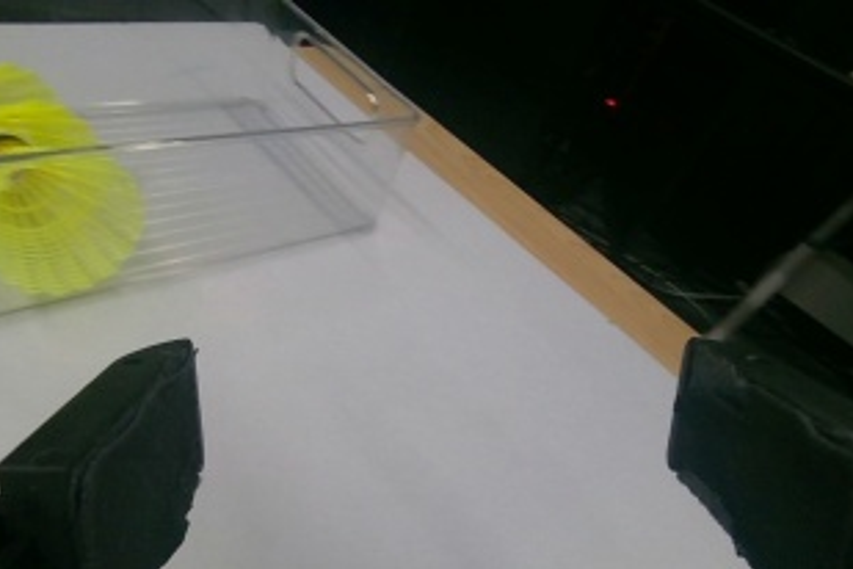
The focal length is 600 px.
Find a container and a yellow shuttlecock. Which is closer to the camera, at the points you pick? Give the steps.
Container: at (178, 75), depth ≈ 39.2 cm
Yellow shuttlecock: at (56, 200), depth ≈ 22.4 cm
Comparison: 22.4 < 39.2
Closer to the camera: yellow shuttlecock
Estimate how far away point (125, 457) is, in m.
0.069
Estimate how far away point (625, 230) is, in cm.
160.8
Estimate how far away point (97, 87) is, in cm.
36.5
